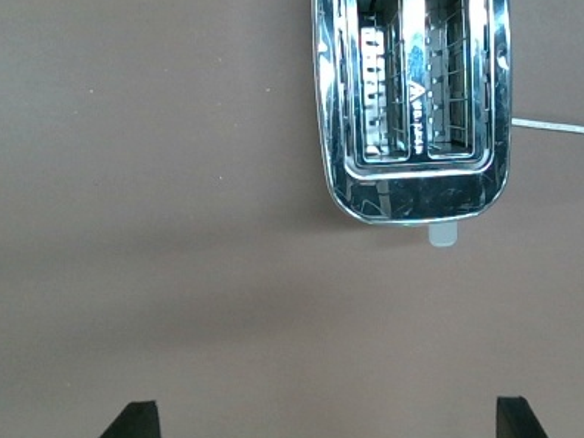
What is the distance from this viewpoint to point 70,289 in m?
0.690

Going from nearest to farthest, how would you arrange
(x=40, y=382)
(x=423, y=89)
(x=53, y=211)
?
1. (x=423, y=89)
2. (x=53, y=211)
3. (x=40, y=382)

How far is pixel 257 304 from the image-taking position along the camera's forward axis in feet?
2.213

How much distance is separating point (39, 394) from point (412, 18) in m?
0.605

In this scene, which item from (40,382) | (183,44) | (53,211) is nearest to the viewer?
(183,44)

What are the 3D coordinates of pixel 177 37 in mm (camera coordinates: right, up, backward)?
(-121, 195, -625)

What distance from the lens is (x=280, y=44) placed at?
0.616 metres

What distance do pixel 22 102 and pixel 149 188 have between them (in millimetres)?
161

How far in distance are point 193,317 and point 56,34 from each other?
13.53 inches

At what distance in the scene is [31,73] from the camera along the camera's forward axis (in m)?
0.646

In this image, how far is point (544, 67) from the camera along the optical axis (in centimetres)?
59.1

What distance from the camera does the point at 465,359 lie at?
664mm

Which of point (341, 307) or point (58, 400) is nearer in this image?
point (341, 307)

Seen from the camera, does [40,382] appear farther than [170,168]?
Yes

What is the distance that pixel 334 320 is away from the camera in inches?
26.37

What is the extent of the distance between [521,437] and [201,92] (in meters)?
0.564

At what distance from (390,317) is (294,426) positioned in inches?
7.04

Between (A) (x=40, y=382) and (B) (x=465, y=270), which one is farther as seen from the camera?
(A) (x=40, y=382)

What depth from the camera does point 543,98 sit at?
0.598 metres

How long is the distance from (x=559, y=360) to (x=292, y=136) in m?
0.413

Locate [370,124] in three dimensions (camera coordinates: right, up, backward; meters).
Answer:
(0.068, 0.081, -0.485)

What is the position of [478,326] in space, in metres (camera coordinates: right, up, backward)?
(0.220, -0.127, -0.655)

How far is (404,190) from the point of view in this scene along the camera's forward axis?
1.483 ft
